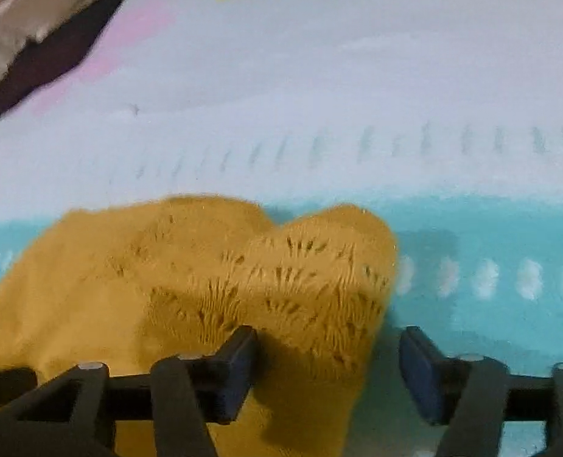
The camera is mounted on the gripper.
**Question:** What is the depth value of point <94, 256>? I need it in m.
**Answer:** Approximately 0.211 m.

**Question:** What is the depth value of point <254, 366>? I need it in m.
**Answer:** Approximately 0.138 m.

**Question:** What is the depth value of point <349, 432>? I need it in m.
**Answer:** Approximately 0.147 m.

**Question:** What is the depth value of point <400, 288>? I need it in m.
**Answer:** Approximately 0.173 m.

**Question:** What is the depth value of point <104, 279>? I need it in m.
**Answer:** Approximately 0.198 m.

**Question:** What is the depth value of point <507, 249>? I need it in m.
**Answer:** Approximately 0.163 m.

